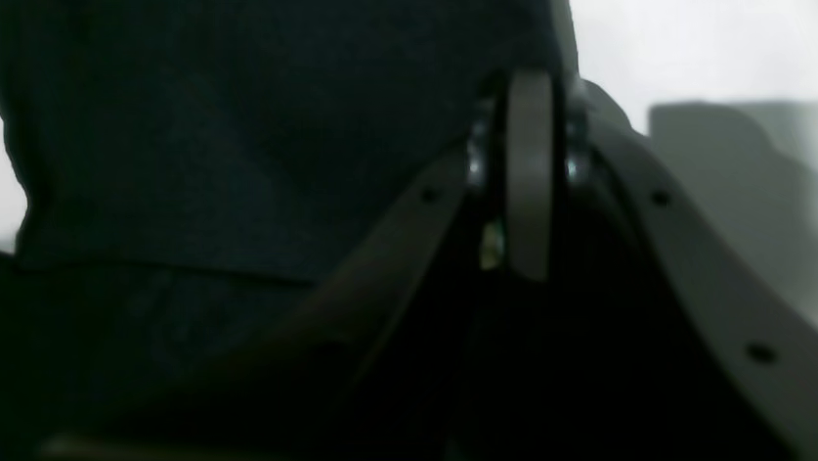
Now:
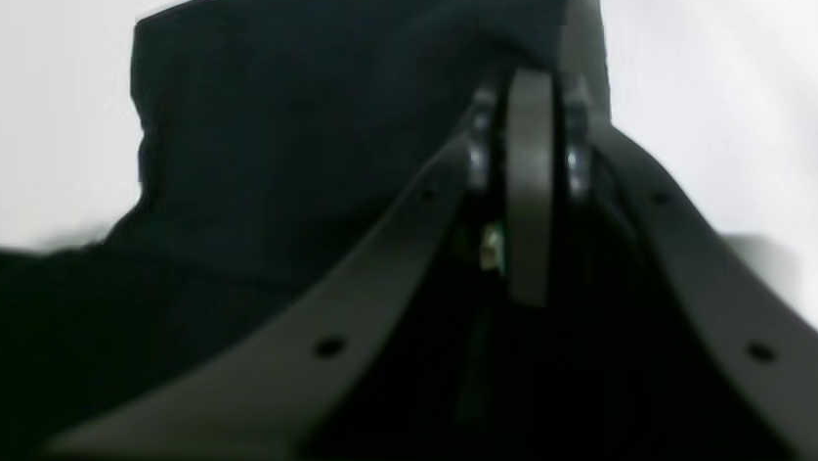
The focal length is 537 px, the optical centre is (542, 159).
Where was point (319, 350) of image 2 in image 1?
on the gripper
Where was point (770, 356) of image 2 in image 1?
on the gripper
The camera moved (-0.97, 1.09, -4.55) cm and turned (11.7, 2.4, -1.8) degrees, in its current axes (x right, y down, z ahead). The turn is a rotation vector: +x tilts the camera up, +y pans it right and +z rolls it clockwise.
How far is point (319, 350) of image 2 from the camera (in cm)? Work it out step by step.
Match in image 1: it moves with the camera, so can't triangulate
Depth by eye ≈ 5.7 cm
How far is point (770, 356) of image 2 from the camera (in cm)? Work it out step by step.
Match in image 1: it moves with the camera, so can't triangulate
Depth by eye ≈ 5.7 cm
